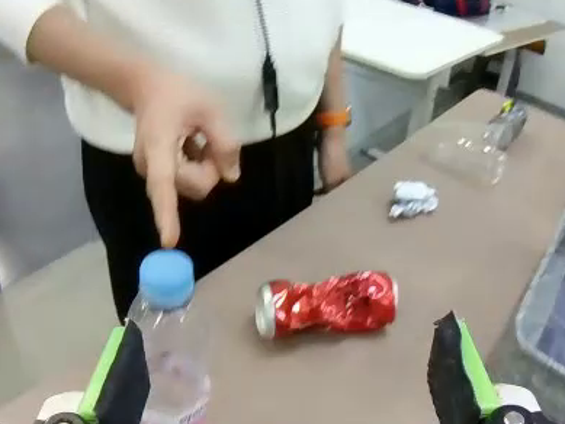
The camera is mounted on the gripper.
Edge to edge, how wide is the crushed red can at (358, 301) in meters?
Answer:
0.044 m
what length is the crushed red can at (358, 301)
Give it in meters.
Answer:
0.130 m
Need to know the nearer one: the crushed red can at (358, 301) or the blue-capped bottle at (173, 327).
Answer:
the blue-capped bottle
